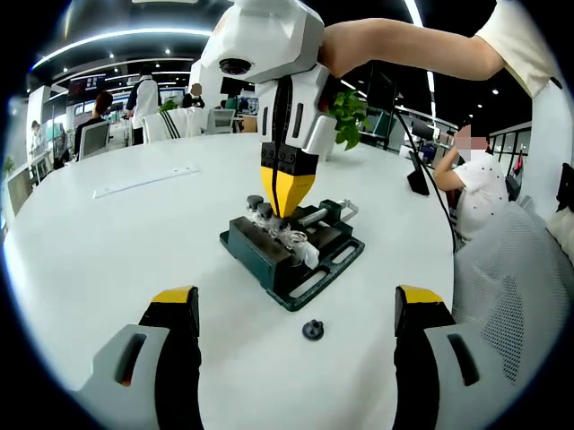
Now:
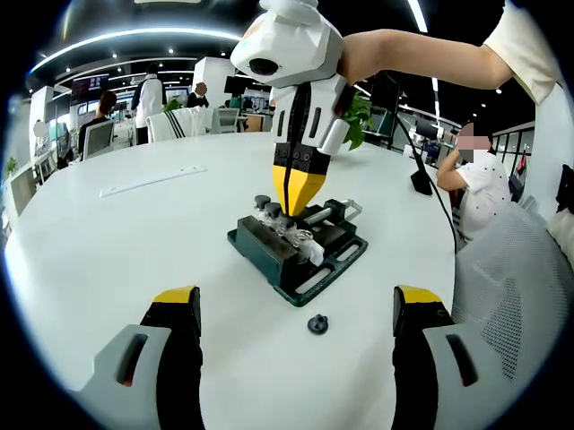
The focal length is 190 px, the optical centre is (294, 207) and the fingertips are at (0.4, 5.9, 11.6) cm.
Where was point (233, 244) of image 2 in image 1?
[225, 246]
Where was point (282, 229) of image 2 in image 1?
[275, 231]
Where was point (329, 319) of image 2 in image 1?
[325, 324]
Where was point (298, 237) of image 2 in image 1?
[291, 239]
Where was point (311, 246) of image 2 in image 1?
[305, 248]
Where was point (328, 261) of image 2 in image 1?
[324, 263]
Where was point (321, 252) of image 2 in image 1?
[316, 254]
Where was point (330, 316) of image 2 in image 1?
[326, 321]
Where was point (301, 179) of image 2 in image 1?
[288, 181]
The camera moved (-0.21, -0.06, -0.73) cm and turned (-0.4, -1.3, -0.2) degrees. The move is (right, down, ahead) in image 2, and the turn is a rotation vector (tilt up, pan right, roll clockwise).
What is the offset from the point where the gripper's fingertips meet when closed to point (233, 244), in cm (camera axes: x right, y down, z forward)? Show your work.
Match in image 1: (225, 246)
Lens distortion: small
With the camera's turn undone = (225, 246) rotated by (0.4, 1.3, 0.2) degrees = (230, 244)
Disparity in x = 230 - 233 = -3 px, too small to triangulate
Depth: about 22.9 cm
Right of the camera: about -7.7 cm
Down from the camera: about 4.7 cm
From the fingertips = (right, down, depth) - fingertips = (-7.7, 4.7, 22.9) - (0.4, 5.9, 11.6) = (-8.1, -1.2, 11.3) cm
Would closing now pinch that exact spot? no
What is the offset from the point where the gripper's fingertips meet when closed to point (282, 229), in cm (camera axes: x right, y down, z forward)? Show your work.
Match in image 1: (275, 231)
Lens distortion: small
With the camera's turn undone = (275, 231) rotated by (0.4, 1.3, 0.2) degrees = (279, 230)
Disparity in x = 279 - 282 = -3 px, too small to triangulate
Depth: about 19.2 cm
Right of the camera = (x - centre x) * depth / focal length = (282 - 294) * 19.2 / 190 = -1.2 cm
Down from the camera = (y - centre y) * depth / focal length = (229 - 207) * 19.2 / 190 = 2.2 cm
From the fingertips = (right, down, depth) - fingertips = (-1.2, 2.2, 19.2) - (0.4, 5.9, 11.6) = (-1.6, -3.7, 7.6) cm
Would closing now pinch that exact spot? no
